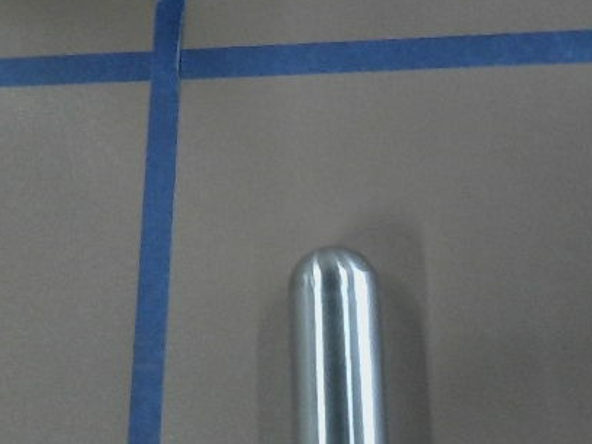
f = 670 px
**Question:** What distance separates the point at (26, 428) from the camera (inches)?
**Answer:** ~8.2 inches

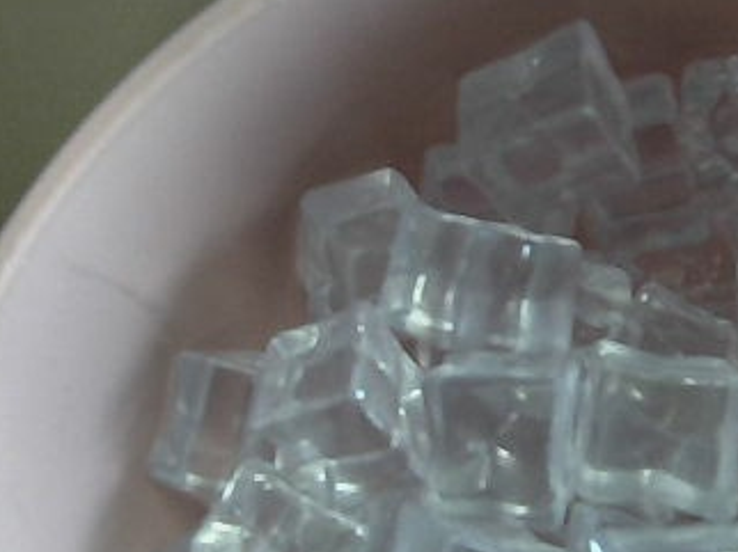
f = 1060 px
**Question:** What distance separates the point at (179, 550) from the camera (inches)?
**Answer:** ~7.3 inches

